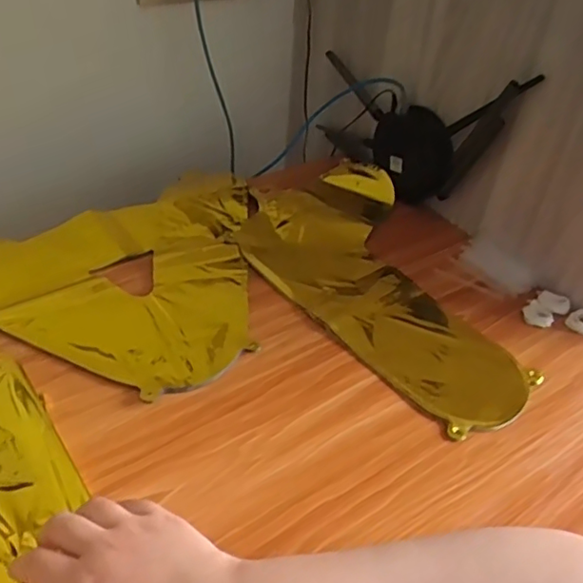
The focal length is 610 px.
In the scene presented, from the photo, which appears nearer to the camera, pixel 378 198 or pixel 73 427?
pixel 73 427

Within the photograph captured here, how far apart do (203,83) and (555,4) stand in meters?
0.42

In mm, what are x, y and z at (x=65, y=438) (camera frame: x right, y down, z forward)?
(-177, 115, 476)

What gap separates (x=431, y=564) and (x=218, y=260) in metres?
0.39

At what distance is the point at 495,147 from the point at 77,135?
0.53 meters

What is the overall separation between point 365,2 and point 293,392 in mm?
502

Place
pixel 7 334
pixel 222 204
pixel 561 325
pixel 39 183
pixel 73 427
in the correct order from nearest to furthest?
pixel 73 427 < pixel 7 334 < pixel 561 325 < pixel 222 204 < pixel 39 183

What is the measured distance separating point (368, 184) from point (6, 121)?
477 millimetres

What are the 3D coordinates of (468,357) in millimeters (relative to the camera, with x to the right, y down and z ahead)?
(170, 63, 584)

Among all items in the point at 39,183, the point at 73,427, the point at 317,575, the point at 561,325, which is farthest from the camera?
the point at 39,183

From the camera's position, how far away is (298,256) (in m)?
0.68

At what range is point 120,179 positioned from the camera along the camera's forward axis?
0.82 m

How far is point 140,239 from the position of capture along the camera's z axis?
0.67 metres

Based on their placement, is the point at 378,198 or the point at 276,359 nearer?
the point at 276,359

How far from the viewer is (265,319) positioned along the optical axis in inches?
23.44

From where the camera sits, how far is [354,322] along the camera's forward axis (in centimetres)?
60.6

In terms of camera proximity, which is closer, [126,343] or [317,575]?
[317,575]

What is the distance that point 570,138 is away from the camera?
0.60m

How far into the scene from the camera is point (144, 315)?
586 mm

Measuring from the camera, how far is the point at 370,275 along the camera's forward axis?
2.152 ft

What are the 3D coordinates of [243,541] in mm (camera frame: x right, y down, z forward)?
(-34, 180, 436)

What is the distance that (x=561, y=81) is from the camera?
580 millimetres

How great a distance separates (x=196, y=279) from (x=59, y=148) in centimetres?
32.8
